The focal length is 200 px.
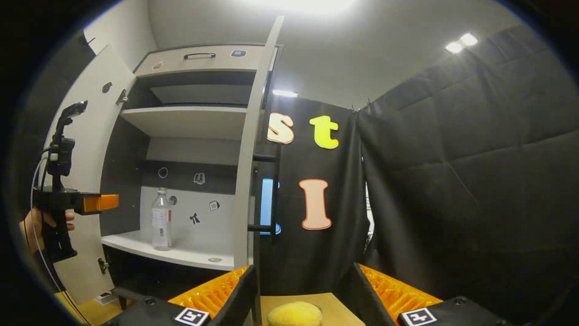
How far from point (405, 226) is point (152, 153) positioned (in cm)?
122.6

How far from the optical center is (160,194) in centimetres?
49.1

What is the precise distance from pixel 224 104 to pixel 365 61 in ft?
4.942

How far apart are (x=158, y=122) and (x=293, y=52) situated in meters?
1.470

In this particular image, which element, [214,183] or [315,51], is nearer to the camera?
[214,183]

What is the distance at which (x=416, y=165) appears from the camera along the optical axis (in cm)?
78.3

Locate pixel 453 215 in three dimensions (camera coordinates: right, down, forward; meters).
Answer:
(0.641, 0.213, 0.546)

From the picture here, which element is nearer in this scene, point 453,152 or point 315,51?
point 453,152

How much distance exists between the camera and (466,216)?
1.596ft

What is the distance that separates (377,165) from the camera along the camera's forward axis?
106.0 cm

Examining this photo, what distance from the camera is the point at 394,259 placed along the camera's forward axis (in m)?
0.736

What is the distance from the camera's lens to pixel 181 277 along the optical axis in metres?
0.579

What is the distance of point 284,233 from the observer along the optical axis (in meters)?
0.964

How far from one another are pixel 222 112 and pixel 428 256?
1.010 meters

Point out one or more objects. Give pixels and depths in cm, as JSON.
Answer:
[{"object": "bottle", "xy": [161, 219], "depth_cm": 45.8}]

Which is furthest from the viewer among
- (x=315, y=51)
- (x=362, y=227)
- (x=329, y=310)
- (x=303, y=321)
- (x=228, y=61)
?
(x=315, y=51)

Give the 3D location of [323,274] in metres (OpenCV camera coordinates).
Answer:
(0.186, 0.714, 0.935)

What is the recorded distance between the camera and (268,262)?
0.898m
